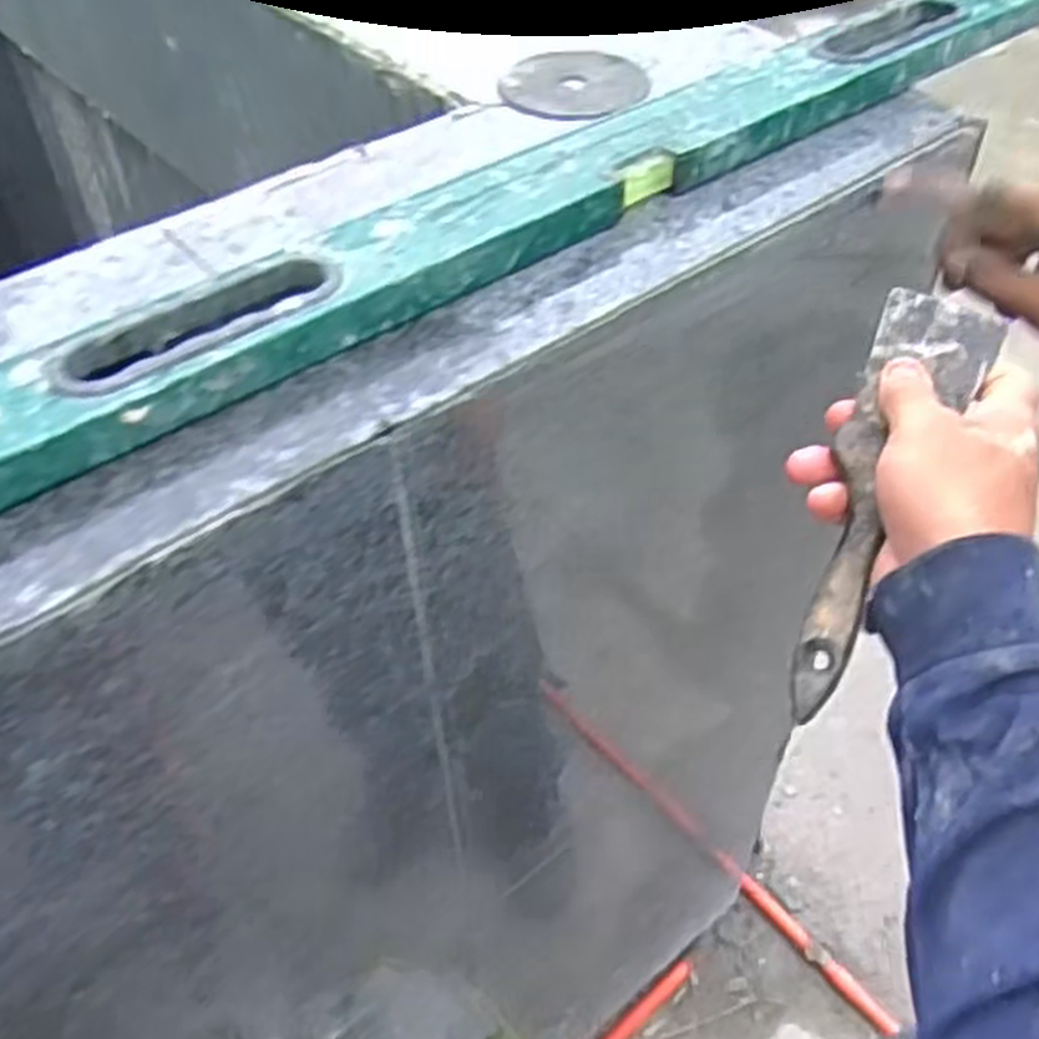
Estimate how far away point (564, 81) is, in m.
0.603
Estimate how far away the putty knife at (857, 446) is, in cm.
41.9
